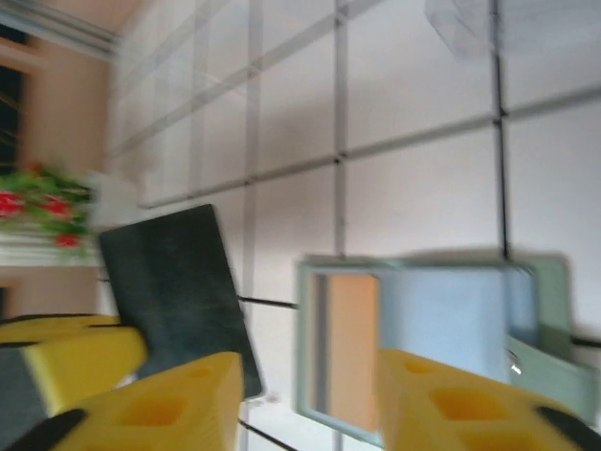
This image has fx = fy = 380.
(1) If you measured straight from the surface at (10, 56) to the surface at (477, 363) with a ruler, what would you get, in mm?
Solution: The distance from the surface at (10, 56) to the surface at (477, 363) is 775 mm.
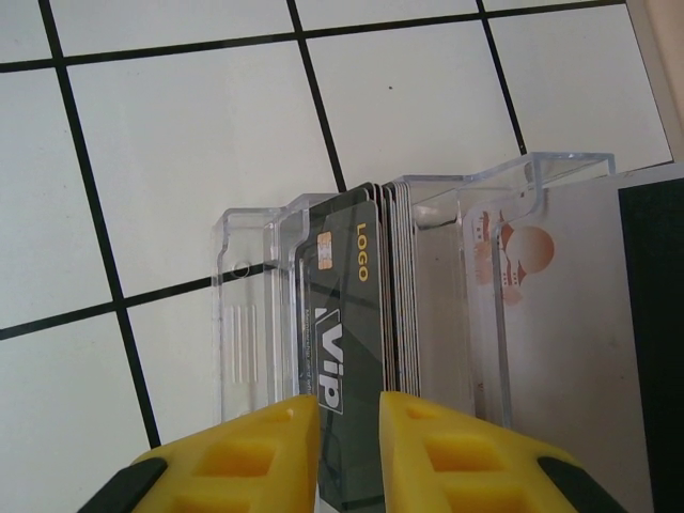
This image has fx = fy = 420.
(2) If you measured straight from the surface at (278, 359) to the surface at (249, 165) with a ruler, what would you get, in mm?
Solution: The distance from the surface at (278, 359) to the surface at (249, 165) is 83 mm.
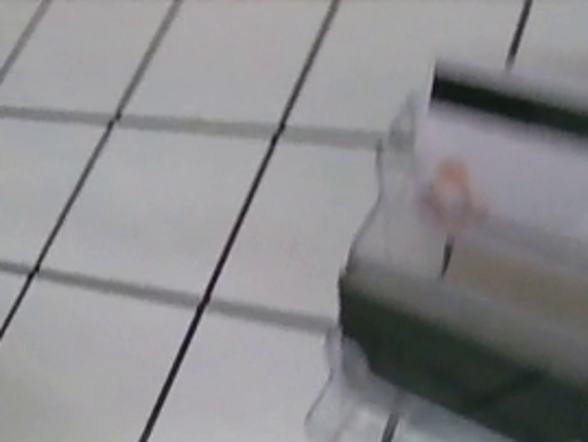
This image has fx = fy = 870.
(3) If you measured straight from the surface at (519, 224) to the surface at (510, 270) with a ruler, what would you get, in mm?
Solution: The distance from the surface at (519, 224) to the surface at (510, 270) is 14 mm.
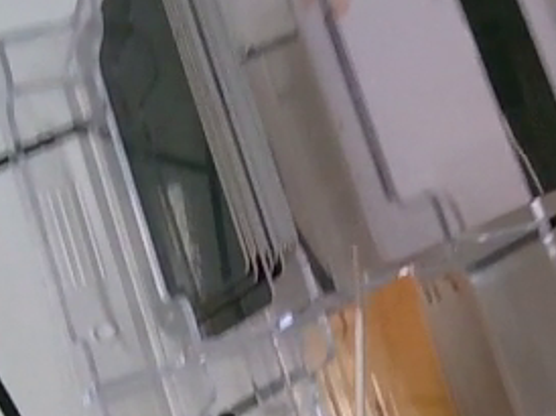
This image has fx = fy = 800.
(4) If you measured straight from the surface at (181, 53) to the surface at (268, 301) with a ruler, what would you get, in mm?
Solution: The distance from the surface at (181, 53) to the surface at (268, 301) is 59 mm.
